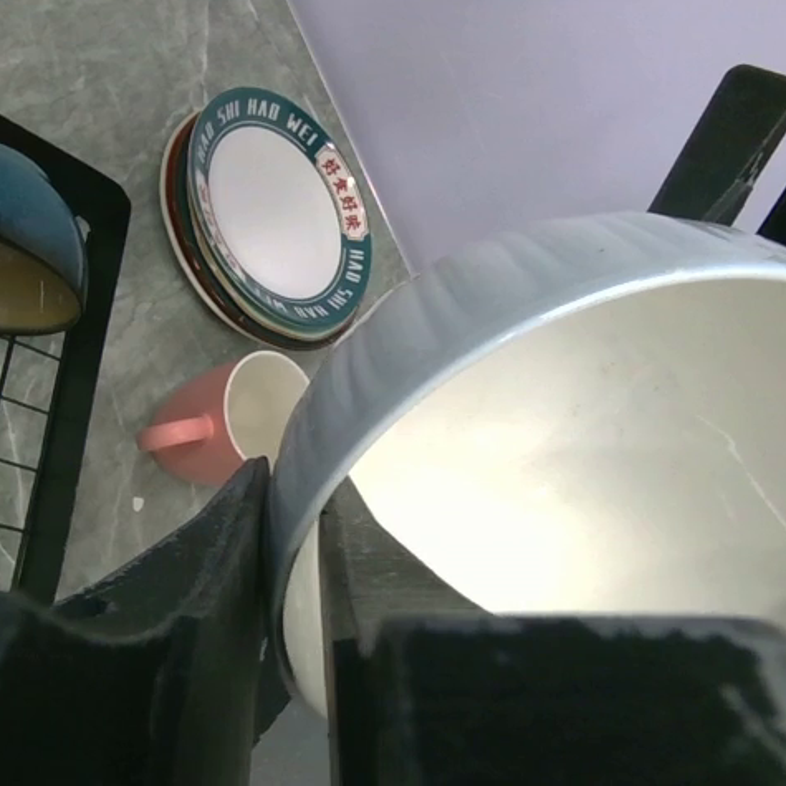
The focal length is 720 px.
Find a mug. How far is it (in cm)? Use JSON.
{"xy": [217, 426], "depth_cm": 42.8}
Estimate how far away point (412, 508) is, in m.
0.165
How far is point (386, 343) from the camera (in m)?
0.105
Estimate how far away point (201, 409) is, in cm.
44.4
